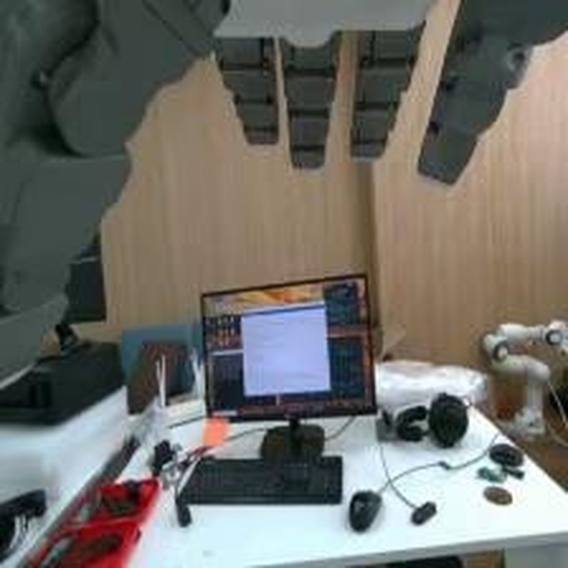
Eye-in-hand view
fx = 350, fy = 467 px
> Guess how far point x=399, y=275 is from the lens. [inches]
That's 97.8 in.
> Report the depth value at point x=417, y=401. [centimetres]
Approximately 111.0 cm.
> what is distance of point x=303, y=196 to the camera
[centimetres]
I'd say 257.9 cm.
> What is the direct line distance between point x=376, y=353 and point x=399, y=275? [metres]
Roughly 0.789 m.
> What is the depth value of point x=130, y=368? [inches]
Point x=130, y=368 sits about 97.3 in away.
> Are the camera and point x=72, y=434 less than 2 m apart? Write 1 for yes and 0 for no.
1
